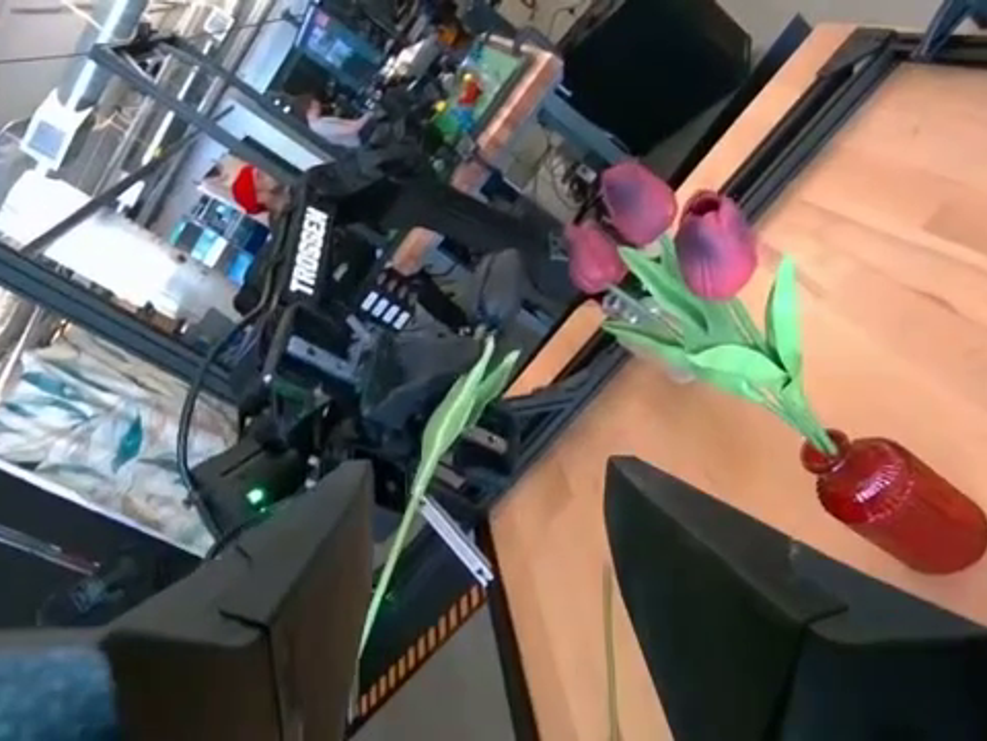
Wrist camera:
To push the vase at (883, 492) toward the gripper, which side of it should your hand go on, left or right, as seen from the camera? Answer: Right.
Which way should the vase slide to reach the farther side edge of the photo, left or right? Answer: Left.
